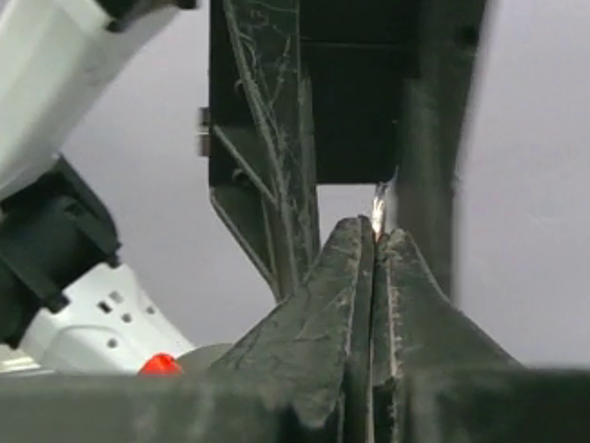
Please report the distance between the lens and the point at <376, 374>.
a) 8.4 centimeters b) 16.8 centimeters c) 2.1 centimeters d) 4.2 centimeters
a
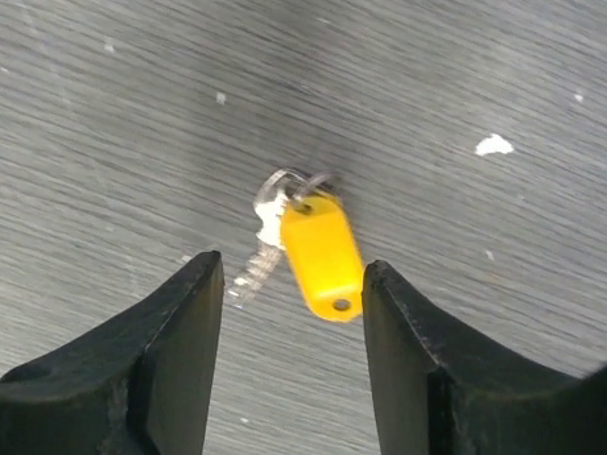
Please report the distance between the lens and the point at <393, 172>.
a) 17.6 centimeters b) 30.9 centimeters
a
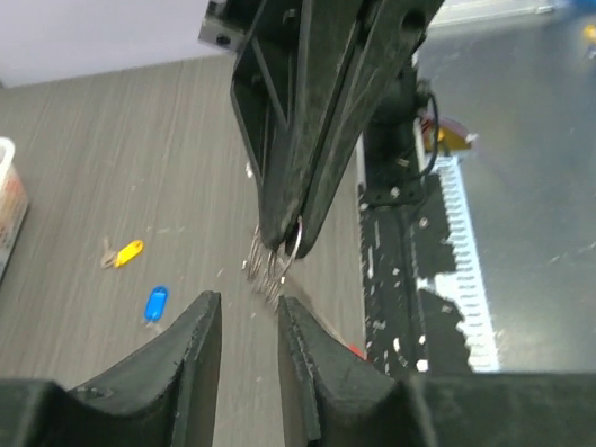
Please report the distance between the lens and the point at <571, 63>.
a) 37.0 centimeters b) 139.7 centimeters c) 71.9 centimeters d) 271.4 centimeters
c
